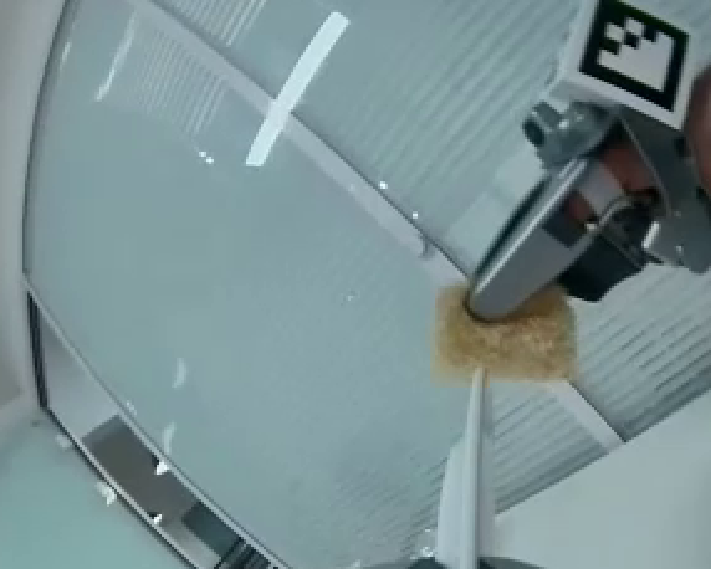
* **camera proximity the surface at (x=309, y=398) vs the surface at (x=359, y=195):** The surface at (x=359, y=195).
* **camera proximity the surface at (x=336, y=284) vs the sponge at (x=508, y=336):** The sponge at (x=508, y=336).
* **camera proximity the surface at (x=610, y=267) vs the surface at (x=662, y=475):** The surface at (x=610, y=267).
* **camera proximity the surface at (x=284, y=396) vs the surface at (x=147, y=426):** The surface at (x=284, y=396).
